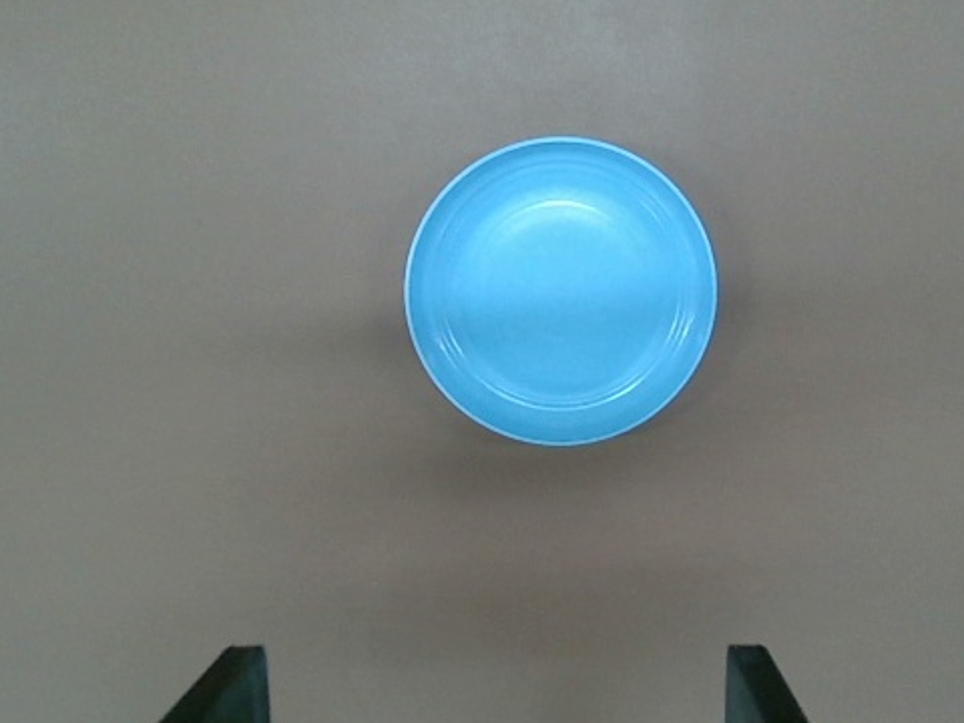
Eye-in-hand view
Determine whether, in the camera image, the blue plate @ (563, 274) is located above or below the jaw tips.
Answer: above
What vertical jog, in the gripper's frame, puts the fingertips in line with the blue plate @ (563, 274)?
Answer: up 3.7 inches
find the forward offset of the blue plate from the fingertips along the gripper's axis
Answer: 13.8 inches
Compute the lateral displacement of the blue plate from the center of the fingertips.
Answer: right 0.8 inches
